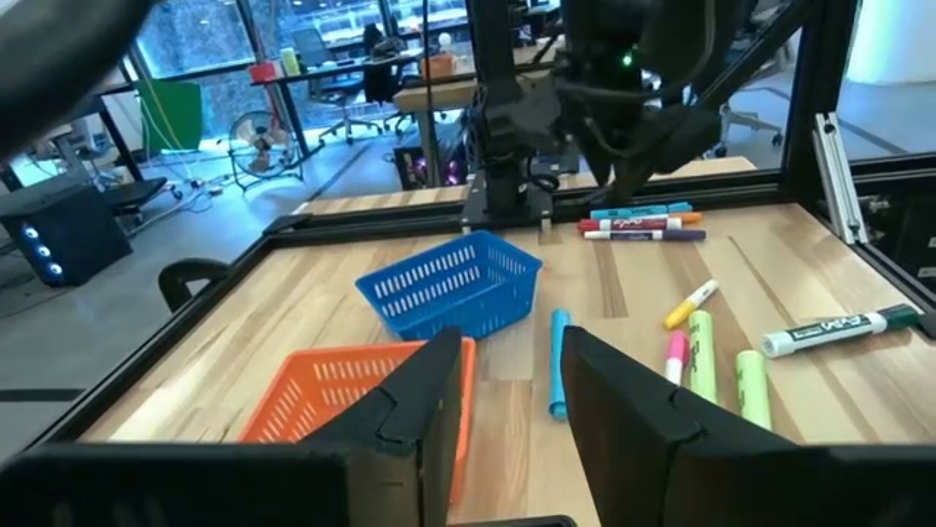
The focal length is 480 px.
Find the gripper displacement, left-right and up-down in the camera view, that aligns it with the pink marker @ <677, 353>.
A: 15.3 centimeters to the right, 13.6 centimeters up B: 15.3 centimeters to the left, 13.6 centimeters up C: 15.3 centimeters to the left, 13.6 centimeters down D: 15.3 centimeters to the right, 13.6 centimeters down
D
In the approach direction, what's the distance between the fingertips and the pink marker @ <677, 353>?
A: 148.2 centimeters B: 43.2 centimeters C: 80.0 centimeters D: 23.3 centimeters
D
